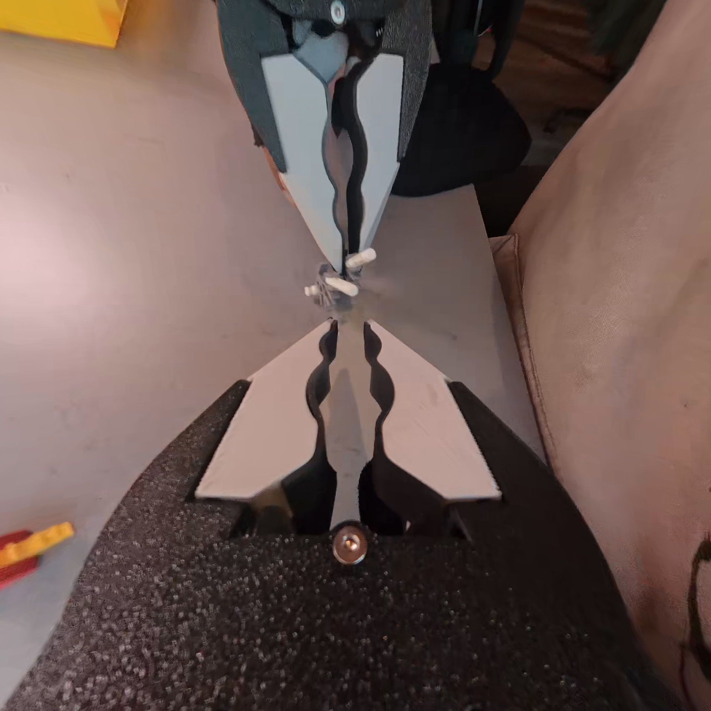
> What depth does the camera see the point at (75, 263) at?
Around 186 mm.
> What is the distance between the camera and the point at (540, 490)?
Around 65 mm.
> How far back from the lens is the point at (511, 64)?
Around 1569 mm.
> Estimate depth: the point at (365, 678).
Around 39 mm.
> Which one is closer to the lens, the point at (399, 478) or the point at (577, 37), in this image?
The point at (399, 478).
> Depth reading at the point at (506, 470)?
Around 69 mm.
